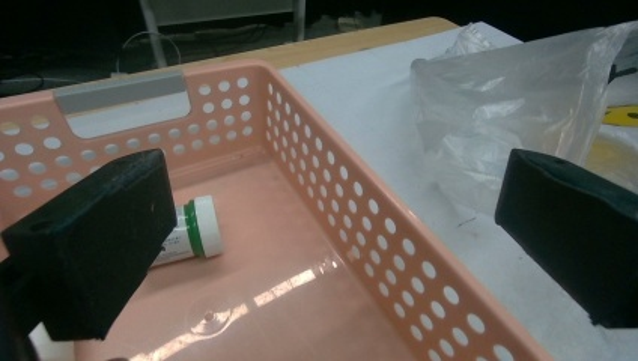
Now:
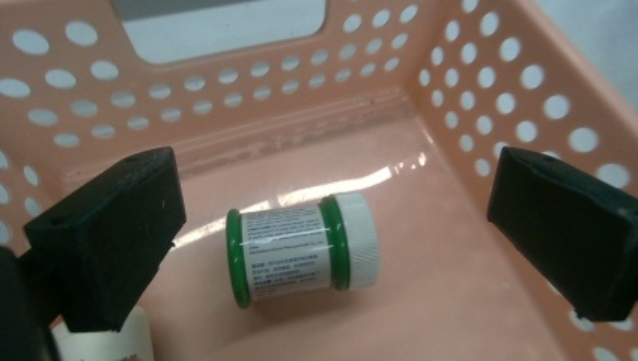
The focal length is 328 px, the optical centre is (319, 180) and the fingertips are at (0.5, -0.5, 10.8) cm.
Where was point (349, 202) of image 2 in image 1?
[202, 200]
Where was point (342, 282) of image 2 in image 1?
[199, 251]
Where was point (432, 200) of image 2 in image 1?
[278, 206]
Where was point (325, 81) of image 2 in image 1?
[203, 144]
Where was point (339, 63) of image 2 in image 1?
[209, 132]
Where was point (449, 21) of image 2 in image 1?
[267, 101]
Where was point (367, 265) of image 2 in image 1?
[212, 237]
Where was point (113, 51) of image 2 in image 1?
[58, 131]
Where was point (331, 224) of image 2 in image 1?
[188, 214]
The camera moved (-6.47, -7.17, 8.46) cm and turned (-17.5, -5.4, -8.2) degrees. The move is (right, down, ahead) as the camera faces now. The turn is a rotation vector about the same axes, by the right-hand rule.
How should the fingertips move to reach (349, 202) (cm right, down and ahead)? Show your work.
Same point in image 1: (202, 200)
Lens distortion: small
With the camera's turn undone = (202, 200) rotated by (17.5, 5.4, 8.2) degrees = (238, 84)
Shift in y = 84 − 202 = -118 px
Pixels from centre = 84 − 180 = -96 px
Depth = (focal length × move down − pixels from centre × move ahead) ÷ shift = (328 × (-7.17) − (-96) × 8.46) ÷ (-118) = (-2351.76 − (-812.16)) ÷ (-118) = -1539.6 ÷ (-118) = 13.0 cm
Right of the camera = (x − centre x) × depth ÷ focal length = (349 − 319) × 13.0 ÷ 328 = 1.2 cm
Down from the camera = (y − centre y) × depth ÷ focal length = (202 − 180) × 13.0 ÷ 328 = 0.9 cm
From the fingertips = (right, down, depth) − fingertips = (1.2, 0.9, 13.0) − (0.5, -0.5, 10.8) = (0.7, 1.4, 2.2) cm
If I closed now, would that point be between the fingertips? no
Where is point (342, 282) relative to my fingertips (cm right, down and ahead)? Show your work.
Same point in image 1: (199, 251)
Lens distortion: small
With the camera's turn undone = (199, 251) rotated by (17.5, 5.4, 8.2) degrees = (233, 134)
Shift in y = 134 − 282 = -148 px
Pixels from centre = 134 − 180 = -46 px
Depth = (focal length × move down − pixels from centre × move ahead) ÷ shift = (328 × (-7.17) − (-46) × 8.46) ÷ (-148) = (-2351.76 − (-389.16)) ÷ (-148) = -1962.6 ÷ (-148) = 13.3 cm
Right of the camera = (x − centre x) × depth ÷ focal length = (342 − 319) × 13.3 ÷ 328 = 0.9 cm
Down from the camera = (y − centre y) × depth ÷ focal length = (282 − 180) × 13.3 ÷ 328 = 4.1 cm
From the fingertips = (right, down, depth) − fingertips = (0.9, 4.1, 13.3) − (0.5, -0.5, 10.8) = (0.4, 4.6, 2.5) cm
If I closed now, would that point be between the fingertips? no
